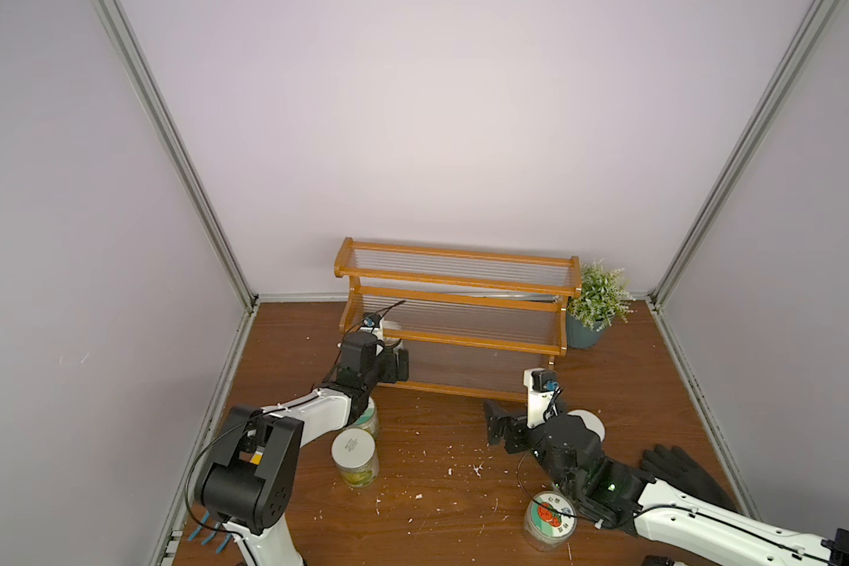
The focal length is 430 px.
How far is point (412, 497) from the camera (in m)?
0.877
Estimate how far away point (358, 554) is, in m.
0.810
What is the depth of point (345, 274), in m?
0.895
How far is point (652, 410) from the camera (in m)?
1.009
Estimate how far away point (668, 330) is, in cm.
122.0
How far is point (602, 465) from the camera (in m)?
0.610
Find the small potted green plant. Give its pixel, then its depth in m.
(604, 300), 0.981 m
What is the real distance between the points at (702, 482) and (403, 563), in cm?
62.2
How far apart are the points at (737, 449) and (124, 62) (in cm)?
146.5
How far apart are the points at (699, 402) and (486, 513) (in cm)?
62.2
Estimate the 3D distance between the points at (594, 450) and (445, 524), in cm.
39.5
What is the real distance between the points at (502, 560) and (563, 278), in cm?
57.5
